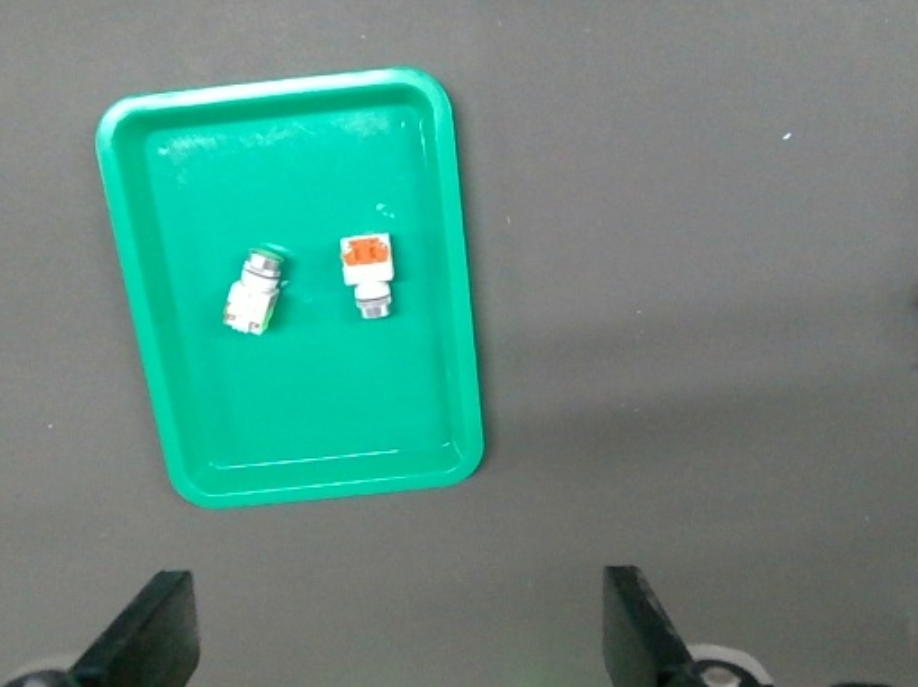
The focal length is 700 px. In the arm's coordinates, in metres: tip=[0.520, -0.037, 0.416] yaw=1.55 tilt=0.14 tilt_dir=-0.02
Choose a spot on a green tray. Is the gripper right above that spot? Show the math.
Green tray: at (335, 405)
Where the gripper would land: (433, 311)
Error right in the image ~ -0.084 m
Error up in the image ~ -0.080 m
Image right, in the arm's axes = (cos(yaw), sin(yaw)) = (cos(1.55), sin(1.55)) = (0.021, 1.000)
Image up, in the arm's axes = (-sin(yaw), cos(yaw)) = (-1.000, 0.021)
Move = error right * image right + error up * image up = -0.084 * (0.021, 1.000) + (-0.080) * (-1.000, 0.021) = (0.078, -0.086) m
New position = tip + move = (0.520, -0.037) + (0.078, -0.086) = (0.598, -0.123) m
Distance to move = sqrt(0.078**2 + (-0.086)**2) = 0.116 m
Lined up (within 0.02 m)? 0.116 >= 0.02, so no
